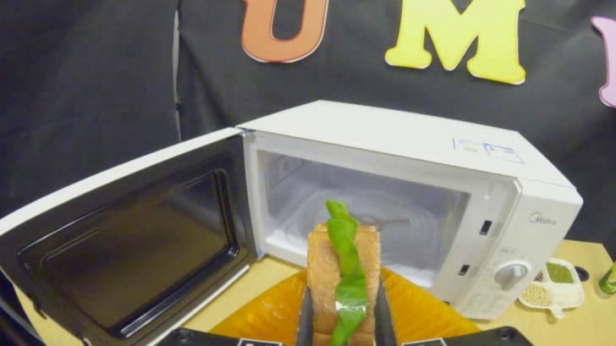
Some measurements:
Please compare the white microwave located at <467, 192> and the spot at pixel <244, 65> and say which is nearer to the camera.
The white microwave located at <467, 192>
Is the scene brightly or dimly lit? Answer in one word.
Brightly
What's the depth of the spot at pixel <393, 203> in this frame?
19.9in
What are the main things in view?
Microwave, bread with a green strip, colourful letters, divided dish, dark backdrop
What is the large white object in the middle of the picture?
It is a microwave with its door open.
